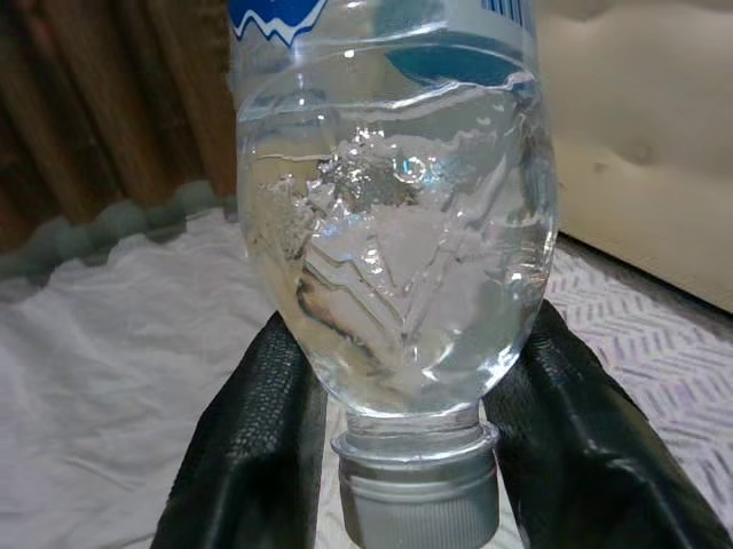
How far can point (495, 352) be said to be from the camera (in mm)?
71

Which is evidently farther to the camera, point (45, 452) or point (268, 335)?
point (45, 452)

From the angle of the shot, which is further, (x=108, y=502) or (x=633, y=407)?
(x=108, y=502)

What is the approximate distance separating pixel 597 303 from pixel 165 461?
546mm

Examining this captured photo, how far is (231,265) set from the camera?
833 millimetres

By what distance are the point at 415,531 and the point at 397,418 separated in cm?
1.6

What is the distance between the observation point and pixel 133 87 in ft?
2.78

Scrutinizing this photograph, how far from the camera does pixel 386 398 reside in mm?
70

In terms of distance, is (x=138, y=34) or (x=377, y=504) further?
(x=138, y=34)

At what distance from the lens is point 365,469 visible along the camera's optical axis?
7.0 cm

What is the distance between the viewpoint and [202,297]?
76.3 centimetres

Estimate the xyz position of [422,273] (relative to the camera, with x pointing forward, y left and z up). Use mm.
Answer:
(71, -8, 0)

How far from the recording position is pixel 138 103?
855 mm

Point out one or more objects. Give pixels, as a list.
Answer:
- bottle (395, 228)

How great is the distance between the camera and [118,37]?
82.4 centimetres

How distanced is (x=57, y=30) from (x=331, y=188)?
0.98 m

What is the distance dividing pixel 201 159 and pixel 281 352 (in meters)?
0.95

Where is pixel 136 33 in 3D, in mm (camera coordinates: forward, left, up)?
(834, 432, 446)
